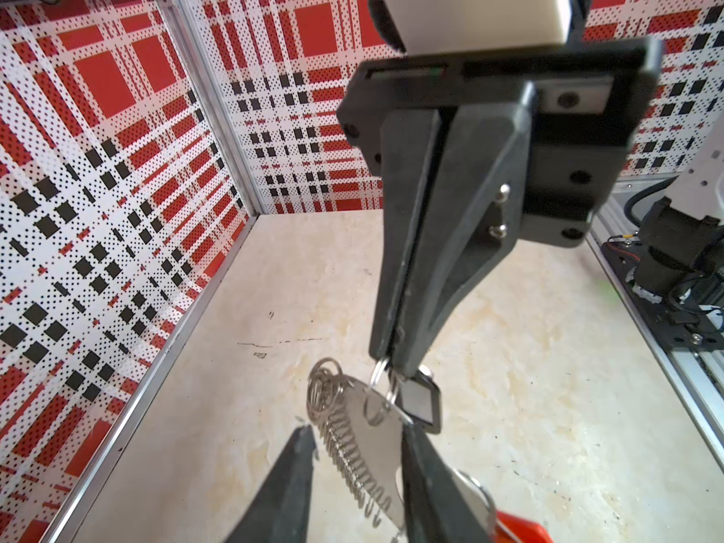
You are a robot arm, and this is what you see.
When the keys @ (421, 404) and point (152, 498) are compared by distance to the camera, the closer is the keys @ (421, 404).
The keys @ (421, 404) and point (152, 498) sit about 43.4 centimeters from each other.
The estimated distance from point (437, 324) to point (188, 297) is 64.0 centimeters.
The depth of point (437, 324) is 11.0 centimeters.
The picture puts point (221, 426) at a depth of 42.1 centimeters.
